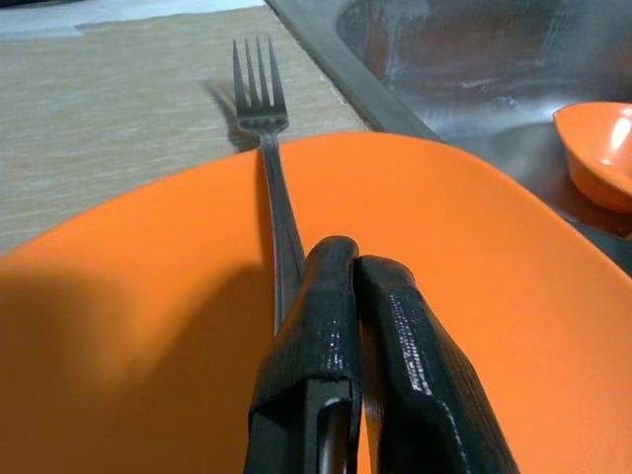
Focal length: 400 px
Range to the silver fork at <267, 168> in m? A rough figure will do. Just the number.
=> 0.17
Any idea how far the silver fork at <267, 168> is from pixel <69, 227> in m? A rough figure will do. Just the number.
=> 0.08
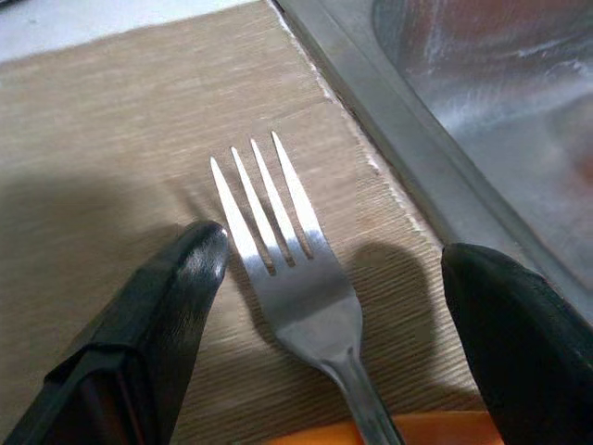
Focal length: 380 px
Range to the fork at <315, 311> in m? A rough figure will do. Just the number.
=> 0.11
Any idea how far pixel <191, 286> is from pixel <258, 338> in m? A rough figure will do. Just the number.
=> 0.04
